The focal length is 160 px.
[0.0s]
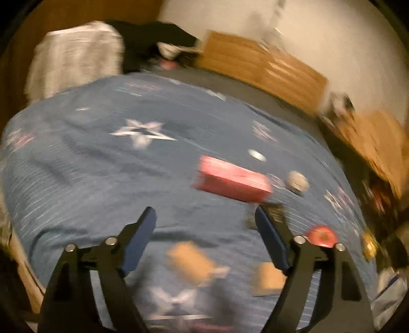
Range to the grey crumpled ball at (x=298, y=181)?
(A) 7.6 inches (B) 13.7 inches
B
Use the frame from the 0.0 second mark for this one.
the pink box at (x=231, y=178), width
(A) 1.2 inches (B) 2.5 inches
B
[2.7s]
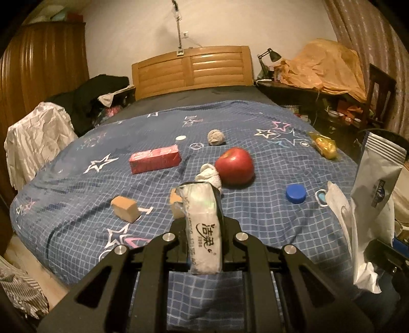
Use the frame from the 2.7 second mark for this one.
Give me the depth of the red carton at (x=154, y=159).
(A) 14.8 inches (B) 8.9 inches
A
